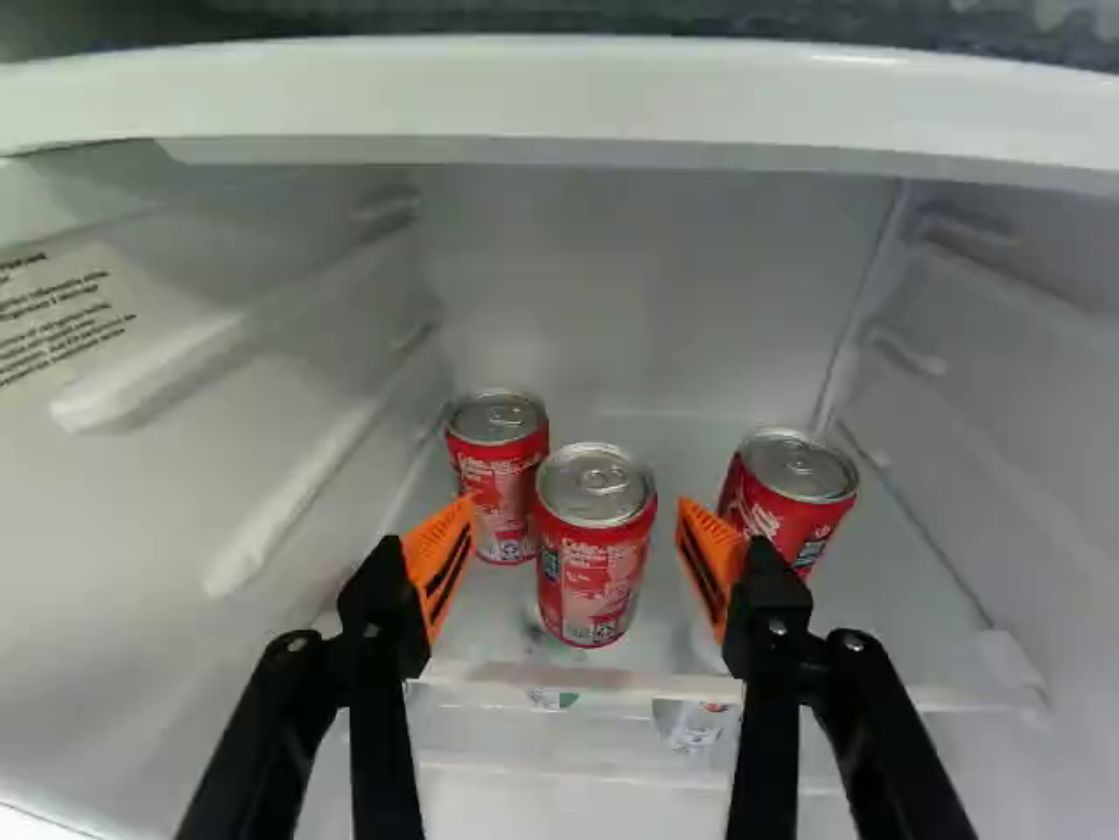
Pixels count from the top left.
Next, the distance between the red drink can at pixel (791, 485) and the fridge at pixel (301, 223). Give it in cm. -> 27.1 cm.
Tell me how wide the separate can at pixel (597, 497) is. Give it in cm. -> 4.8 cm.
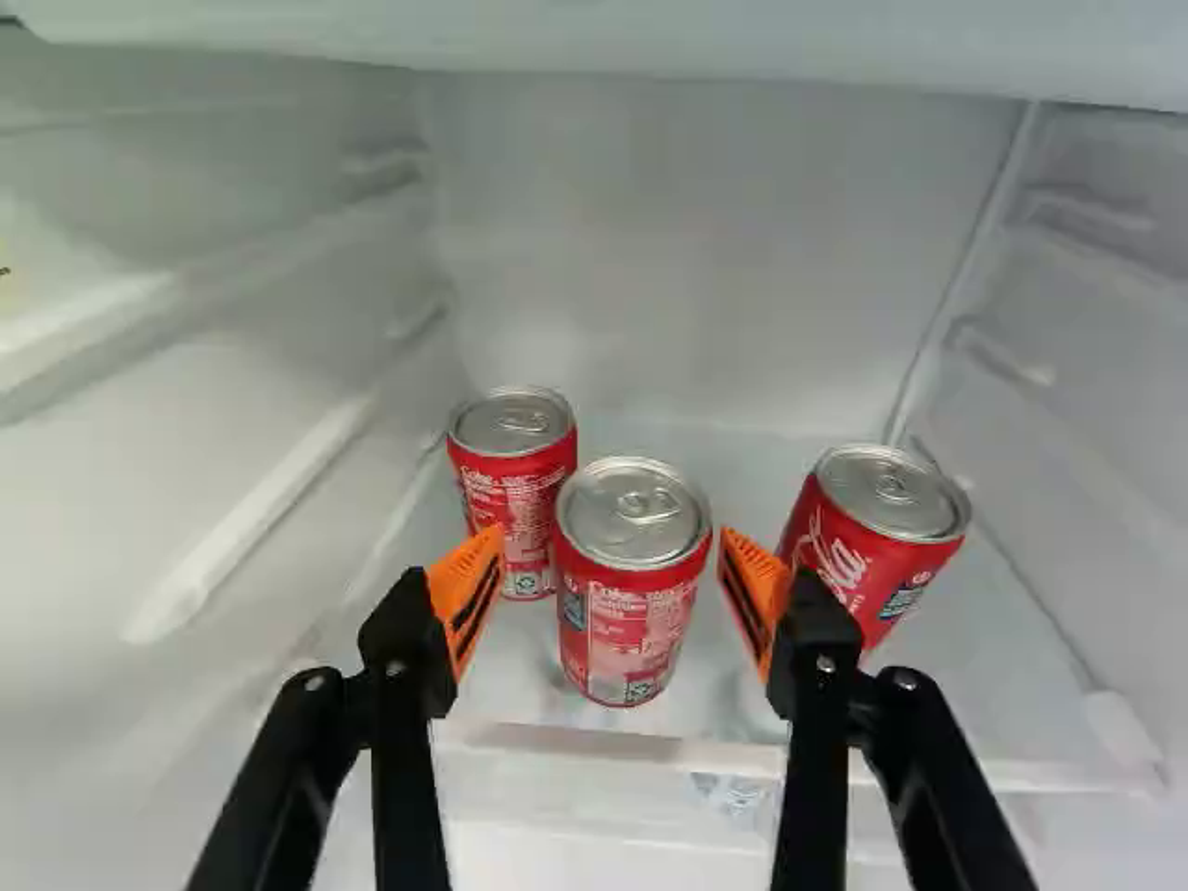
Next, the distance between the fridge at pixel (776, 232) and the separate can at pixel (633, 520). Give it in cm. -> 25.3 cm.
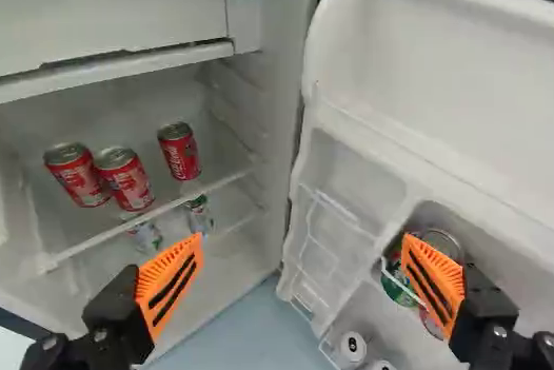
Next, the distance between the separate can at pixel (67, 161) and the fridge at pixel (374, 80). Give it in cm. -> 44.6 cm.
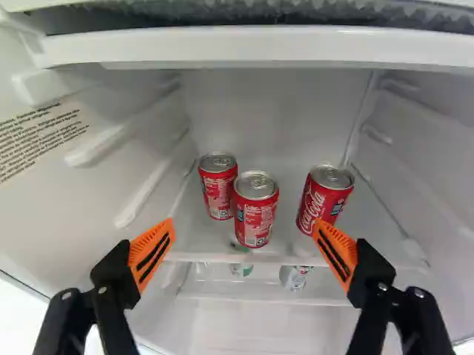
Next, the distance between the red drink can at pixel (329, 184) and the fridge at pixel (122, 90). Give it in cm. -> 26.6 cm.
